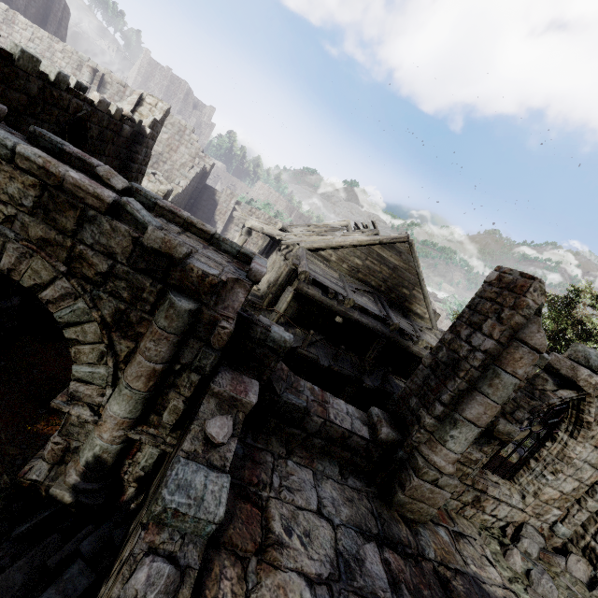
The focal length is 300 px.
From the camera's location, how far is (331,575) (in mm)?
4266

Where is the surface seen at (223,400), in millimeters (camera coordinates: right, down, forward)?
(-1175, 1584, 4672)

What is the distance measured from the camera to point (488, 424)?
6.39 meters

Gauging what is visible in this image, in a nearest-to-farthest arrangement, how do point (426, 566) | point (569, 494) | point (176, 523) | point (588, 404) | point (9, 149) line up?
1. point (176, 523)
2. point (9, 149)
3. point (426, 566)
4. point (588, 404)
5. point (569, 494)

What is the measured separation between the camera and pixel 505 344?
5848 mm

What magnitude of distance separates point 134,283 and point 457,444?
6593 millimetres

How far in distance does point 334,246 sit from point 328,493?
10.0 metres

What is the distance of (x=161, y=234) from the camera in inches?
156

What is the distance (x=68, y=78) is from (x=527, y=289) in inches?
421

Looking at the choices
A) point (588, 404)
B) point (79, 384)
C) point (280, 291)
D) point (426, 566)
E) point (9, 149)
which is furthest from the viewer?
point (280, 291)

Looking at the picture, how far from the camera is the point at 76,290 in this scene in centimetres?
400

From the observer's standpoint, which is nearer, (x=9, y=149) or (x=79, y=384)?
(x=9, y=149)

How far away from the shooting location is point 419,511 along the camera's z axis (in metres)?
6.23

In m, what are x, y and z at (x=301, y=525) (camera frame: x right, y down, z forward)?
(0.04, 3.57, 4.71)

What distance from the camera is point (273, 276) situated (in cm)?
1480

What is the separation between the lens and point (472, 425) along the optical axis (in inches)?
235

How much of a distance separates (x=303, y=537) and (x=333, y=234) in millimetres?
12905

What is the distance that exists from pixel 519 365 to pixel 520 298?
1281 millimetres

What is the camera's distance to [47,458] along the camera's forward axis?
15.5 feet

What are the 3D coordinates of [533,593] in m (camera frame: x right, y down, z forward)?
(4.78, 6.02, 6.11)

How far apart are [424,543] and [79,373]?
274 inches

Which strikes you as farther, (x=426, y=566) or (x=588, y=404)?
(x=588, y=404)

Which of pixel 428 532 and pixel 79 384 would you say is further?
pixel 428 532
